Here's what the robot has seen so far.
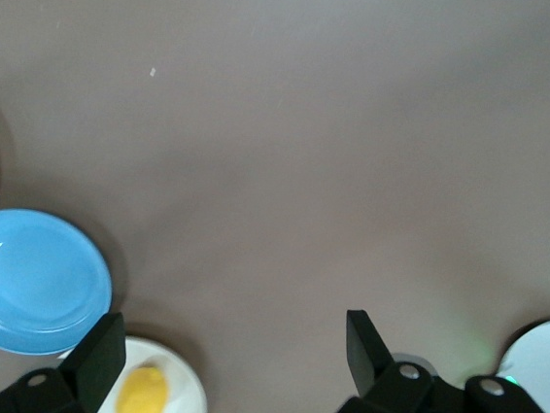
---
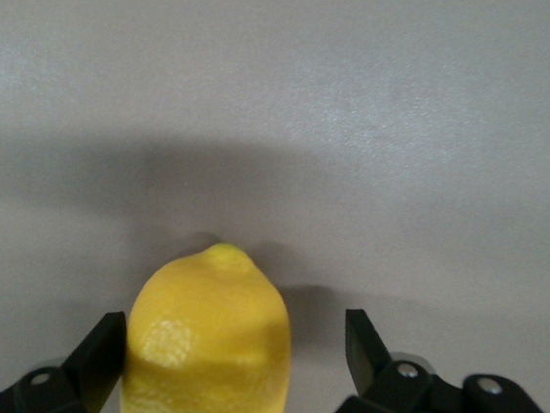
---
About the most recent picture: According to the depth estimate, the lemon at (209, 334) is twelve centimetres from the camera.
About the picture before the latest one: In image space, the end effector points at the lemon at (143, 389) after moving down.
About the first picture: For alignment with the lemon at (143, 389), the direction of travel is left.
